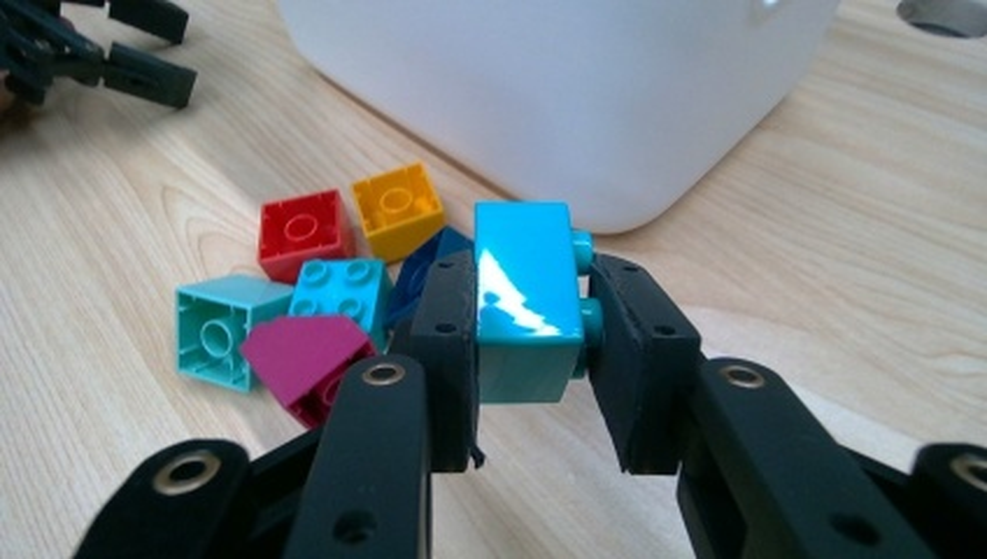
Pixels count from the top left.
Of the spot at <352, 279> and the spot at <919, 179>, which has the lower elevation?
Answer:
It's the spot at <919, 179>.
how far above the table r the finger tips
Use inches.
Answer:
I'd estimate 2.7 inches.
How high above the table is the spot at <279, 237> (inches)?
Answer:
It's 0.7 inches up.
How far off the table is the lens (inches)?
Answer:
The camera is at 6.5 inches.
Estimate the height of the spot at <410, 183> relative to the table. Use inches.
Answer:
Its height is 0.7 inches.
